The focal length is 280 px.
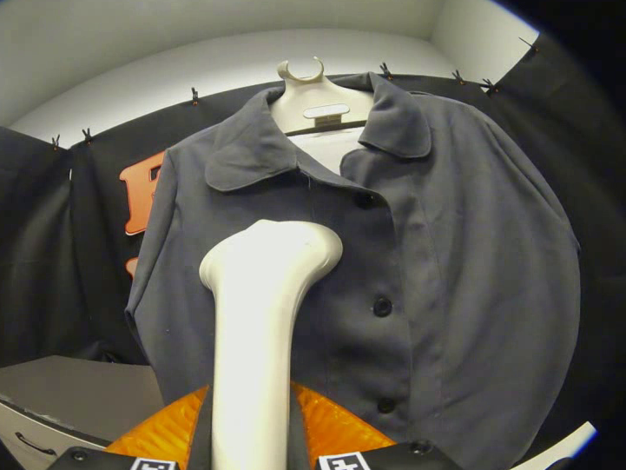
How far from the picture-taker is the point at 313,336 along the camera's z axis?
217 mm

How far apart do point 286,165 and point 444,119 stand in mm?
197

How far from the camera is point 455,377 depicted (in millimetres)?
197

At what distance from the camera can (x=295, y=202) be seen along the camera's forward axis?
248 millimetres

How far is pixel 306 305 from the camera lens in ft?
0.737

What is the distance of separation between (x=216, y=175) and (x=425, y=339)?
0.255 m

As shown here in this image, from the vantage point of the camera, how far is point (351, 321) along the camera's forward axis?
21.6 centimetres

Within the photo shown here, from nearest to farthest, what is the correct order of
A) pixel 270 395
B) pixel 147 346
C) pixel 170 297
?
1. pixel 270 395
2. pixel 147 346
3. pixel 170 297

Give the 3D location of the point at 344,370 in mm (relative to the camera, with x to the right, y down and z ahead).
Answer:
(31, 124, 207)

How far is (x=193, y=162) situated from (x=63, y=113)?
8.258 feet

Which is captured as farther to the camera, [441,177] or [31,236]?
[31,236]

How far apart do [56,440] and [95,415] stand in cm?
8.8

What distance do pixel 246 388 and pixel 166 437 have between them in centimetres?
4.0

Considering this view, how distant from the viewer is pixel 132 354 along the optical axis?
0.858 metres

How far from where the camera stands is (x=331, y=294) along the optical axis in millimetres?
224

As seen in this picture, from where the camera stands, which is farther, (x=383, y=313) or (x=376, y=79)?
(x=376, y=79)

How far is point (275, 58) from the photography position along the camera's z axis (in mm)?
1616

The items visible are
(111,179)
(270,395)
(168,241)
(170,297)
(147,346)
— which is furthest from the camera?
(111,179)

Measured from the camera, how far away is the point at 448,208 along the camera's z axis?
0.241m

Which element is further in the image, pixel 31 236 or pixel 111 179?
pixel 111 179

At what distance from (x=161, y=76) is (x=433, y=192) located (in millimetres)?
2228

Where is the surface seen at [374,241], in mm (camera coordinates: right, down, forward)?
(51, 5, 232)

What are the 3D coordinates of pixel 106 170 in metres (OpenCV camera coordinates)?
(-0.837, -0.349, 0.941)
